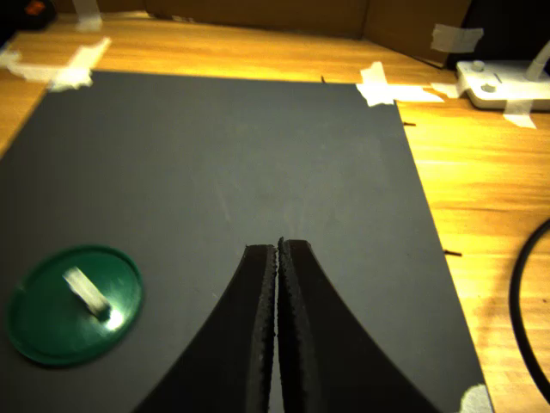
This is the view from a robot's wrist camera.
If I'm looking through this camera, how far away is the spot at [82, 186] (centimeters)?
=> That's 40.4 cm.
What's the depth of the spot at [28, 182] in this frame (centimeters)?
=> Roughly 40.7 cm.
how far away is the spot at [110, 374] from the camera in this shot
Answer in centimeters.
=> Maybe 30.5 cm.
Tell me how far into the scene the spot at [375, 59] sits, measured from the camera. Answer in centimeters.
=> It's roughly 50.8 cm from the lens.
the depth at the spot at [65, 326] (centimeters)?
=> Estimated at 31.9 cm.
Distance between the spot at [421, 329] and the spot at [375, 59] please
Answer in centimeters.
=> That's roughly 28.6 cm.
How much distance separates the camera from the spot at [190, 312] (centimeters)?
=> 33.1 cm, roughly.
Measure how far the spot at [110, 374] and the spot at [82, 186] are from each other. Answer in centimeters.
=> Approximately 15.9 cm.
